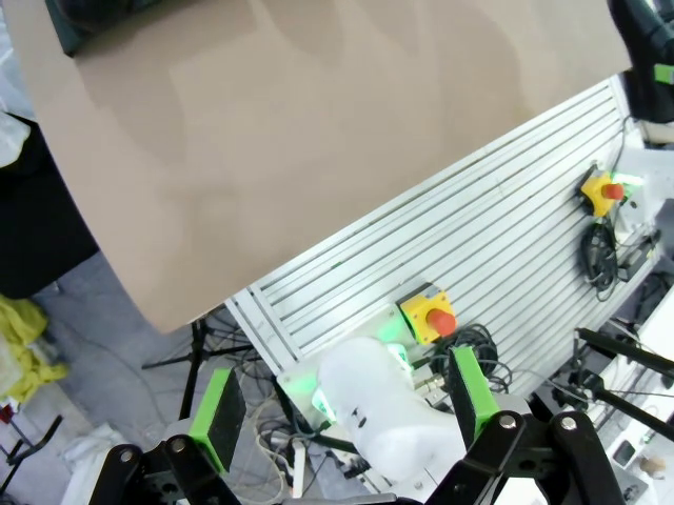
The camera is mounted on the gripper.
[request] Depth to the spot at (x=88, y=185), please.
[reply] Somewhere near 14.7 in.
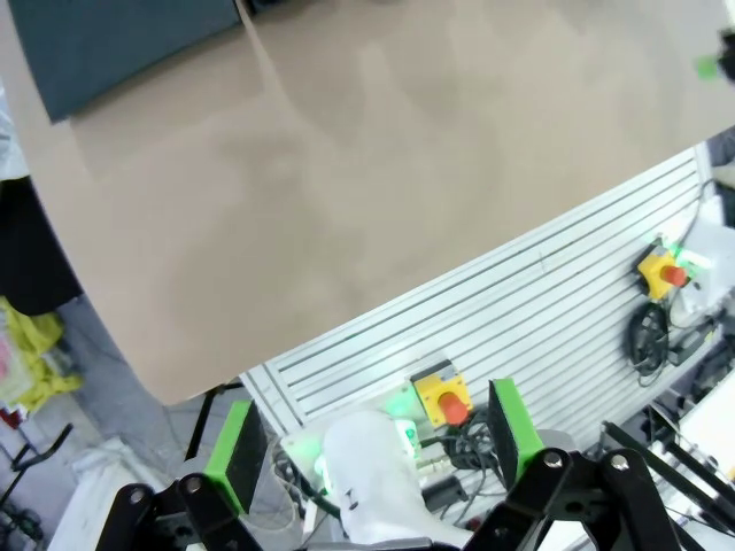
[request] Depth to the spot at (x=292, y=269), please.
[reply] Somewhere near 17.8 in.
